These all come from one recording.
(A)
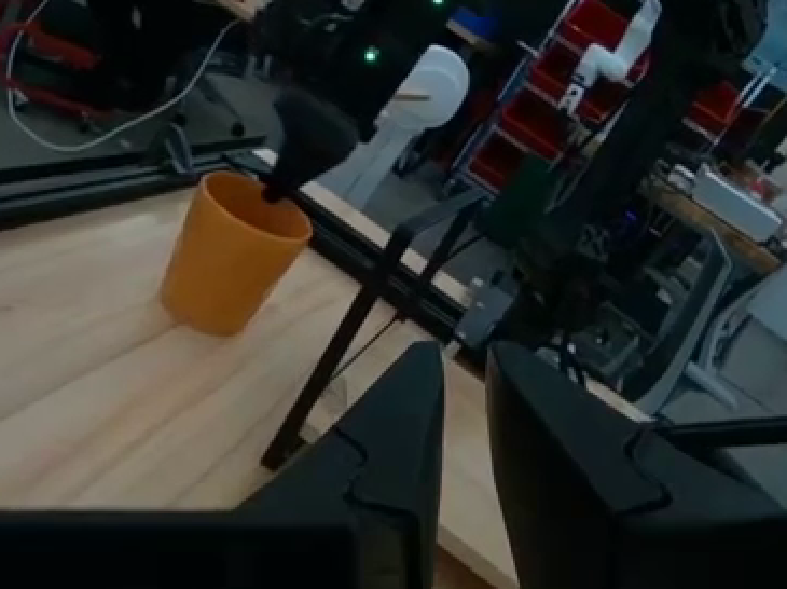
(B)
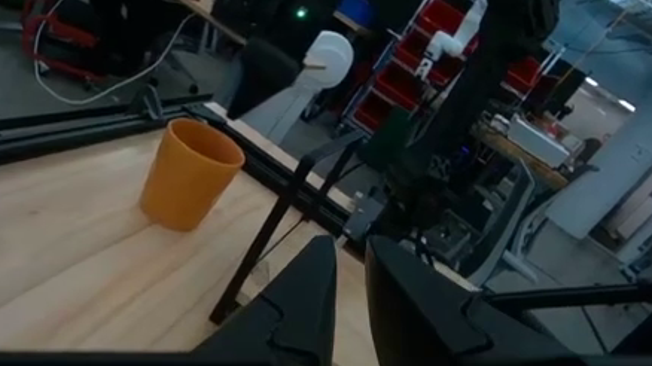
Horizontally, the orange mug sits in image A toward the left.
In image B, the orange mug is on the left.
